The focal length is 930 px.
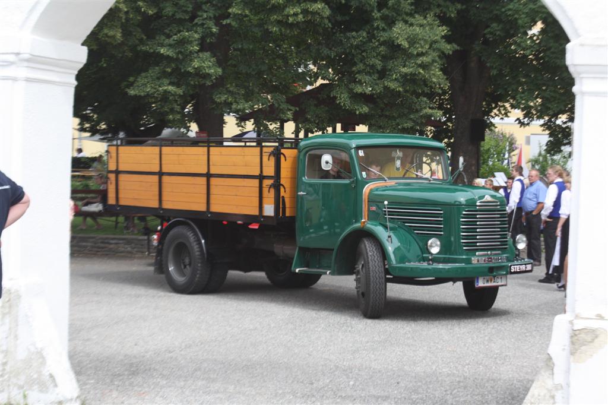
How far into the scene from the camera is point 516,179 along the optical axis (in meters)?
16.9

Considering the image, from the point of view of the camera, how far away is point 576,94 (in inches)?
223

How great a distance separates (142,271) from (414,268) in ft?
23.9

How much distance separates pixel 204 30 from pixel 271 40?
5.80 ft

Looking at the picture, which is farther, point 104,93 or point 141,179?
point 104,93

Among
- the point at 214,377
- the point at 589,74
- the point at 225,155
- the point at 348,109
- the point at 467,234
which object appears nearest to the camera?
the point at 589,74

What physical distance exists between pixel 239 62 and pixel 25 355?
13.6 metres

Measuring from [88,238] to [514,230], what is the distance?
30.0 ft

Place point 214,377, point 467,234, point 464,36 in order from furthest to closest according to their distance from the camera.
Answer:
point 464,36, point 467,234, point 214,377

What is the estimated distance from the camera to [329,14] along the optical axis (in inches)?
742

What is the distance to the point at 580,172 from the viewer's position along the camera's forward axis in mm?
5633

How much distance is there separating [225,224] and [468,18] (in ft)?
36.8

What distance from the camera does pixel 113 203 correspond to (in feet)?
49.5

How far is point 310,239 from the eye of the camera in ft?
40.1

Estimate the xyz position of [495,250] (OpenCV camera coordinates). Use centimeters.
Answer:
(232, 59, 1127)

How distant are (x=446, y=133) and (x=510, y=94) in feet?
16.6

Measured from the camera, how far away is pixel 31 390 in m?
6.47

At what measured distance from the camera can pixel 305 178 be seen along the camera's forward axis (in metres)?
12.3

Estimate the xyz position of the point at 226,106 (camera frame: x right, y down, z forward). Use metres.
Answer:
(-1.58, -1.96, 18.97)

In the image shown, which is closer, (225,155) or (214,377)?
(214,377)

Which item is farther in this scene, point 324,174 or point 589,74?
point 324,174

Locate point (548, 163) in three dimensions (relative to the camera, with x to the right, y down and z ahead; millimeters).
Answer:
(9323, -1503, 35375)

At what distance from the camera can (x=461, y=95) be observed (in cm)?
2394
